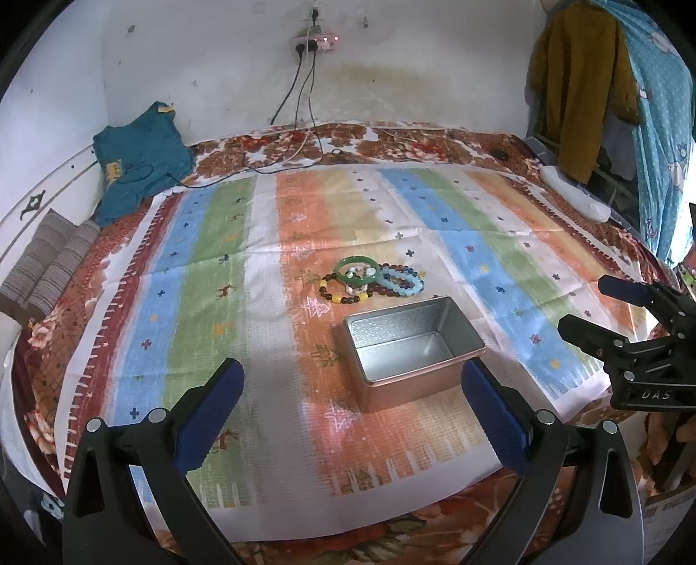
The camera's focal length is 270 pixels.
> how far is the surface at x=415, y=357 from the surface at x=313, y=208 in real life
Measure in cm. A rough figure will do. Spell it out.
Forty-one centimetres
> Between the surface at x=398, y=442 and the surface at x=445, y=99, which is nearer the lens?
The surface at x=398, y=442
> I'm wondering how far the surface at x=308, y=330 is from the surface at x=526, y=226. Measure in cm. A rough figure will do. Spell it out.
Sixty-five centimetres
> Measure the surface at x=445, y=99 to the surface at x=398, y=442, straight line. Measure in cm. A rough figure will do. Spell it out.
One hundred thirty-three centimetres
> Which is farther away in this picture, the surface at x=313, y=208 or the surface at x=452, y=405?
The surface at x=313, y=208
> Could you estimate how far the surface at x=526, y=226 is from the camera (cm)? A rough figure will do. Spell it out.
Sixty-two centimetres
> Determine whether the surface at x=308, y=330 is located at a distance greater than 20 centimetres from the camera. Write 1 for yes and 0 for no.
1
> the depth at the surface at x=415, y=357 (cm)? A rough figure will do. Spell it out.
Thirty-three centimetres
